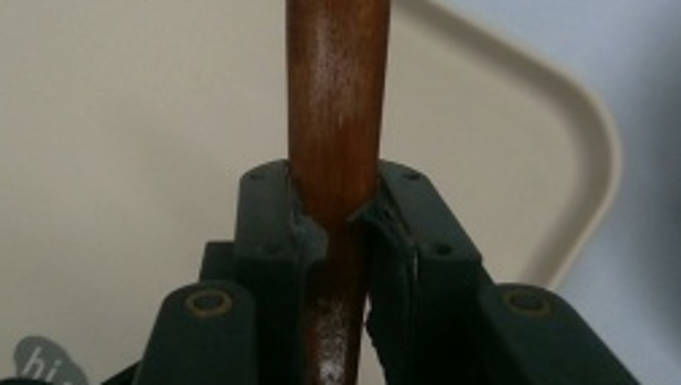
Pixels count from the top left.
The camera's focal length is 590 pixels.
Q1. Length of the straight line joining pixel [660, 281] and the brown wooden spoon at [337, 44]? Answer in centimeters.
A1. 15.7 cm.

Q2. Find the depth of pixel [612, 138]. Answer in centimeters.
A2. 19.2 cm.

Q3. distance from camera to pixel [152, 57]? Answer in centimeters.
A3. 21.6 cm.

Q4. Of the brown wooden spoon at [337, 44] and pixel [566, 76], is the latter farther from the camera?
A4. Yes.

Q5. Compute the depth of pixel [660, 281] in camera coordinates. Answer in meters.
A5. 0.195 m.

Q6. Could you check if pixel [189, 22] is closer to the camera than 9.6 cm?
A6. No.

